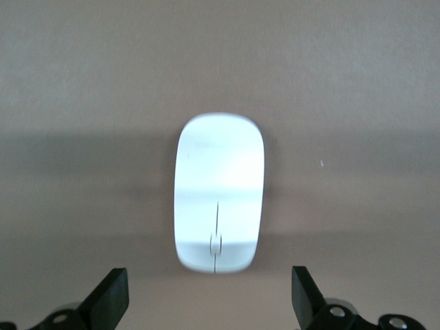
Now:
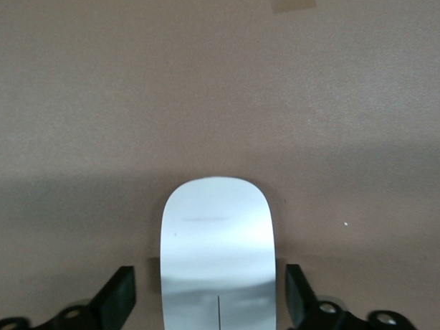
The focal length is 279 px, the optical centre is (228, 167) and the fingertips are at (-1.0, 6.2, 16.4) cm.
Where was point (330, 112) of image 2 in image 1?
[321, 71]
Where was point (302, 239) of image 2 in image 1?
[287, 175]
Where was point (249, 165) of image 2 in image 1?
[250, 107]
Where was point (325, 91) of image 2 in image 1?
[319, 53]
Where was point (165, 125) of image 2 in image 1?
[184, 69]
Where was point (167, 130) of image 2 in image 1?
[185, 73]
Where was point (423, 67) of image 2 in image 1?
[403, 41]
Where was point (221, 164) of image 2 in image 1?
[228, 104]
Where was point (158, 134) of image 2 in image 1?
[177, 77]
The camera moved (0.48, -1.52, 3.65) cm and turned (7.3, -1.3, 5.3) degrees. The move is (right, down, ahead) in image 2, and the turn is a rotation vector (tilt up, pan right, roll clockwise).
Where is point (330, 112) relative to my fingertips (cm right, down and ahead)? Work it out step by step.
Match in image 1: (321, 71)
Lens distortion: small
Corrected for the turn = (321, 71) rotated by (-7.3, 1.3, -5.3) degrees = (317, 101)
Shift in x = 317 - 330 = -13 px
Pixels from centre = 317 - 228 = 89 px
Depth = (focal length * move right - pixels from centre * move ahead) / shift = (279 * 0.48 - 89 * 3.65) / (-13) = (133.92 - 324.85) / (-13) = -190.93 / (-13) = 14.7 cm
Right of the camera = (x - centre x) * depth / focal length = (330 - 228) * 14.7 / 279 = 5.4 cm
Down from the camera = (y - centre y) * depth / focal length = (112 - 167) * 14.7 / 279 = -2.9 cm
From the fingertips = (right, down, depth) - fingertips = (5.4, -2.9, 14.7) - (-1.0, 6.2, 16.4) = (6.4, -9.1, -1.7) cm
Between the fingers? no
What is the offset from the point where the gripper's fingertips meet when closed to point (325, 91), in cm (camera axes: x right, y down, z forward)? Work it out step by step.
Match in image 1: (319, 53)
Lens distortion: small
Corrected for the turn = (319, 53) rotated by (-7.3, 1.3, -5.3) degrees = (313, 84)
Shift in x = 313 - 325 = -12 px
Pixels from centre = 313 - 228 = 85 px
Depth = (focal length * move right - pixels from centre * move ahead) / shift = (279 * 0.48 - 85 * 3.65) / (-12) = (133.92 - 310.25) / (-12) = -176.33 / (-12) = 14.7 cm
Right of the camera = (x - centre x) * depth / focal length = (325 - 228) * 14.7 / 279 = 5.1 cm
Down from the camera = (y - centre y) * depth / focal length = (91 - 167) * 14.7 / 279 = -4.0 cm
From the fingertips = (right, down, depth) - fingertips = (5.1, -4.0, 14.7) - (-1.0, 6.2, 16.4) = (6.1, -10.2, -1.7) cm
Between the fingers? no
